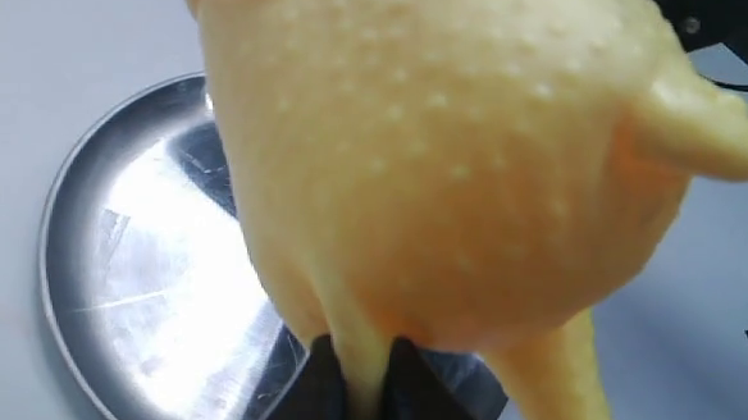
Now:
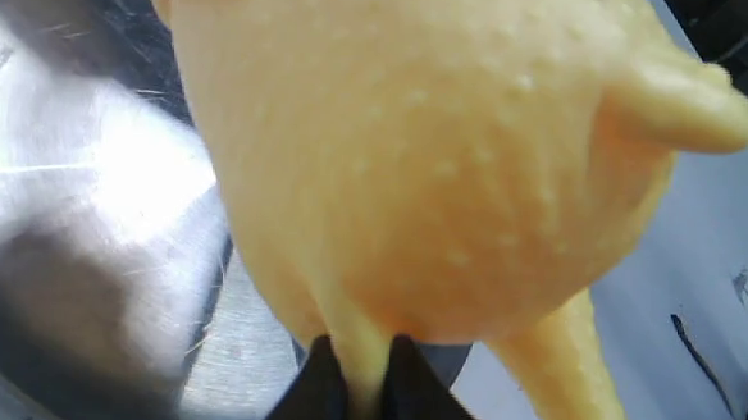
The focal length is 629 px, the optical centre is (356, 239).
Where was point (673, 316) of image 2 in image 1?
[747, 332]
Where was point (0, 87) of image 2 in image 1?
[124, 246]
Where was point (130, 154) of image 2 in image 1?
[215, 274]
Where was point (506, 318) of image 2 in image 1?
moved
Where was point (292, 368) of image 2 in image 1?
out of view
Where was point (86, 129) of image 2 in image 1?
[184, 263]
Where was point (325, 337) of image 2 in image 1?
on the gripper
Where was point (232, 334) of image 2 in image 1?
hidden
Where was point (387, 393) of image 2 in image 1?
on the gripper
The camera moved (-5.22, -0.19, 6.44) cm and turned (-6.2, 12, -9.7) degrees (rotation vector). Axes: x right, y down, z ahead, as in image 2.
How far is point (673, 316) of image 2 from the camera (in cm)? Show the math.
Same point in image 1: (747, 332)
Lens distortion: small
Corrected for the turn = (747, 332) rotated by (6.2, -12, 9.7) degrees = (567, 305)
Shift in x = 567 - 673 = -106 px
Pixels from centre = 567 - 356 = 211 px
Depth = (focal length × move right - pixels from centre × move ahead) / shift = (629 × (-5.22) - 211 × 6.44) / (-106) = (-3283.38 - 1358.84) / (-106) = -4642.22 / (-106) = 43.8 cm
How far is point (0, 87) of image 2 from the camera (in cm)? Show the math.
Same point in image 1: (124, 246)
Lens distortion: small
Corrected for the turn = (124, 246) rotated by (6.2, -12, 9.7) degrees = (-35, 119)
Shift in x = -35 - 0 = -35 px
Pixels from centre = -35 - 356 = -391 px
Depth = (focal length × move right - pixels from centre × move ahead) / shift = (629 × (-5.22) - (-391) × 6.44) / (-35) = (-3283.38 - (-2518.04)) / (-35) = -765.34 / (-35) = 21.9 cm
